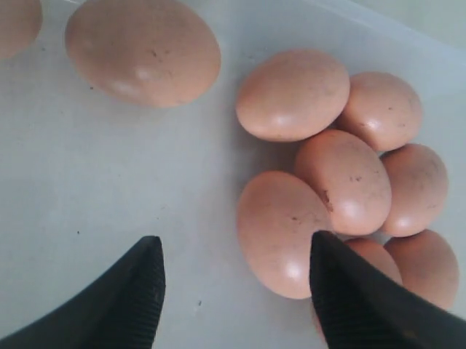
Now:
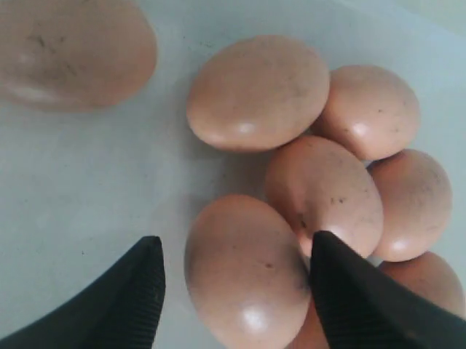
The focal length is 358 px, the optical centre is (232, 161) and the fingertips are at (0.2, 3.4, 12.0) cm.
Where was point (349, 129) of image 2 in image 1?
[365, 123]
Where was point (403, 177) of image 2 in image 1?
[408, 165]
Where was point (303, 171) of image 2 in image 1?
[327, 156]
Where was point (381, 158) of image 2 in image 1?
[390, 149]
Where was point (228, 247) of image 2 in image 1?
[269, 208]
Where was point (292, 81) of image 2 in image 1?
[322, 83]
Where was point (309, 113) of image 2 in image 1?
[335, 109]
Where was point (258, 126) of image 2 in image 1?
[294, 119]
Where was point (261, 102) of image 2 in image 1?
[297, 100]
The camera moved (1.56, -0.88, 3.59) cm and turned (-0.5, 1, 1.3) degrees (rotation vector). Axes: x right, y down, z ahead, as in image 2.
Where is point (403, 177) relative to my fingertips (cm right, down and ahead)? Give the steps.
Match in image 1: (408, 165)
Lens distortion: small
Corrected for the turn = (408, 165) rotated by (0.5, -1, -1.3) degrees = (400, 158)
Parallax in y = 158 − 177 = -19 px
Pixels from centre = 158 − 161 = -3 px
Depth = (focal length × move down − pixels from centre × move ahead) / parallax = (358 × (-0.88) − (-3) × 3.59) / (-19) = (-315.04 − (-10.77)) / (-19) = -304.27 / (-19) = 16.0 cm
Right of the camera = (x − centre x) × depth / focal length = (403 − 232) × 16.0 / 358 = 7.6 cm
Down from the camera = (y − centre y) × depth / focal length = (177 − 161) × 16.0 / 358 = 0.7 cm
Offset = (right, down, depth) − fingertips = (7.6, 0.7, 16.0) − (0.2, 3.4, 12.0) = (7.4, -2.7, 4.0) cm
Between the fingers? no
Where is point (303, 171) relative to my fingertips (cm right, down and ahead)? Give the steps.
Match in image 1: (327, 156)
Lens distortion: small
Corrected for the turn = (327, 156) rotated by (0.5, -1, -1.3) degrees = (320, 151)
Parallax in y = 151 − 171 = -20 px
Pixels from centre = 151 − 161 = -10 px
Depth = (focal length × move down − pixels from centre × move ahead) / parallax = (358 × (-0.88) − (-10) × 3.59) / (-20) = (-315.04 − (-35.9)) / (-20) = -279.14 / (-20) = 14.0 cm
Right of the camera = (x − centre x) × depth / focal length = (303 − 232) × 14.0 / 358 = 2.8 cm
Down from the camera = (y − centre y) × depth / focal length = (171 − 161) × 14.0 / 358 = 0.4 cm
Offset = (right, down, depth) − fingertips = (2.8, 0.4, 14.0) − (0.2, 3.4, 12.0) = (2.6, -3.0, 2.0) cm
Between the fingers? no
